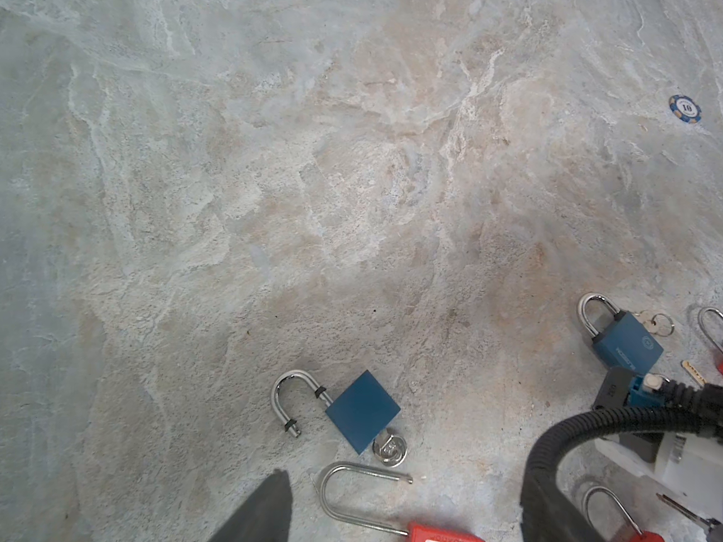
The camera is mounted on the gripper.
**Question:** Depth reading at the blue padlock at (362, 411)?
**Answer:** 24.3 centimetres

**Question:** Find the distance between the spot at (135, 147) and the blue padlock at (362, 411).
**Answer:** 26.8 centimetres

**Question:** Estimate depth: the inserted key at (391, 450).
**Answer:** 24.0 centimetres

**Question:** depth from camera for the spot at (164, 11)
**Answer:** 39.4 centimetres

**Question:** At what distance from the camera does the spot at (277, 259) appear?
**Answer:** 29.7 centimetres

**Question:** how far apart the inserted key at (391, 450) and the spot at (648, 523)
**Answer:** 18.9 centimetres

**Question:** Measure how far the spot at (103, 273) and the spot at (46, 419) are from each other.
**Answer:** 9.0 centimetres

